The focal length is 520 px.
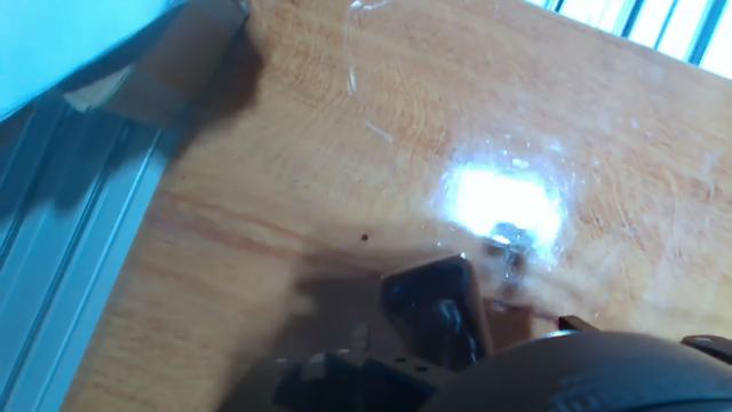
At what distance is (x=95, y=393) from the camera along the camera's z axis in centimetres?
33.8

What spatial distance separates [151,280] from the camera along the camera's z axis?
339 mm

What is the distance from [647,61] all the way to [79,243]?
382mm

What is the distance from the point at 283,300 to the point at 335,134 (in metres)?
0.111

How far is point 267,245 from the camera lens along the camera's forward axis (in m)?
0.333

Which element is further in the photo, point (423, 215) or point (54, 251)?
point (54, 251)

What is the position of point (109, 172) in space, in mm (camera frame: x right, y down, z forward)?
(-177, -24, 347)

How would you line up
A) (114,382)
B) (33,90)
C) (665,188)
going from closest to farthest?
(33,90) → (665,188) → (114,382)

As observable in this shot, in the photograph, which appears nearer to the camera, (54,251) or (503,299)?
(503,299)

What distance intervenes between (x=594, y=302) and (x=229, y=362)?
0.751 ft

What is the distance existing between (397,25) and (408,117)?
6.0 cm

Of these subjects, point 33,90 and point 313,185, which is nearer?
point 33,90

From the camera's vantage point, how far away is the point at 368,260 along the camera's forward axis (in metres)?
0.326

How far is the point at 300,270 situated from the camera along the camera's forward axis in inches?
12.99

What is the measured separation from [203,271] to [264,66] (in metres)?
0.140

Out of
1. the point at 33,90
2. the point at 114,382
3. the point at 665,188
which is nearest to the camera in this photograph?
the point at 33,90

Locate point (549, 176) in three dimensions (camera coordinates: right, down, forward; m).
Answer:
(0.108, -0.019, 0.319)

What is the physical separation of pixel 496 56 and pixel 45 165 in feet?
1.015

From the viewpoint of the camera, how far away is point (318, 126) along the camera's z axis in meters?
0.335

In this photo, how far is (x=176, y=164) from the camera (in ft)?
1.123

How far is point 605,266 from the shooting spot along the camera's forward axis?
0.313 metres

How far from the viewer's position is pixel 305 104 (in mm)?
336

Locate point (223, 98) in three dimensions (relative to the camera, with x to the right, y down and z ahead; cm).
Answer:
(-9.9, -7.2, 34.2)
